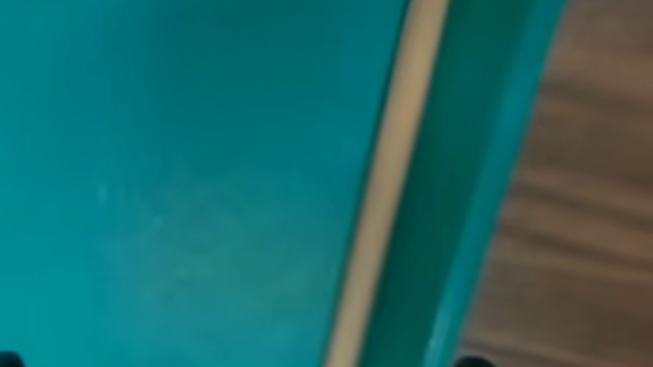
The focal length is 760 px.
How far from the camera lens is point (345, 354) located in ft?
0.57

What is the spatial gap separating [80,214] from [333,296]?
0.187 ft

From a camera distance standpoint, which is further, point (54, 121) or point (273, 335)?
point (273, 335)

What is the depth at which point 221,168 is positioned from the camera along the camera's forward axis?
0.500ft

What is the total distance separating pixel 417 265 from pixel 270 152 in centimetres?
3.9

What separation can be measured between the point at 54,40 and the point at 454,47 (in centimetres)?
7.6

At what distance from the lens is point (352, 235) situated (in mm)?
159

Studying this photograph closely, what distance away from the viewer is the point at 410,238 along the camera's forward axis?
0.16 meters

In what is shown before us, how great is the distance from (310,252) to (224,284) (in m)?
0.02

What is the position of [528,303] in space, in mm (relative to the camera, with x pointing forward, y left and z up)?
(167, -42, -25)

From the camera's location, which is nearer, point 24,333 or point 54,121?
point 54,121

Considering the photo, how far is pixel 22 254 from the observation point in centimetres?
16.2

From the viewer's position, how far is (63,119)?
0.15 metres

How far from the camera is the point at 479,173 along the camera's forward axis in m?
0.15

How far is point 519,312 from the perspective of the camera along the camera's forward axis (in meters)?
0.17

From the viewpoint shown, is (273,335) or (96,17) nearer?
(96,17)

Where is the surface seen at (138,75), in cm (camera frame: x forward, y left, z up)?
(14.3, 3.7, 2.1)

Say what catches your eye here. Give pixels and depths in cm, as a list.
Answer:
- stick [398, 142]: 15.0 cm
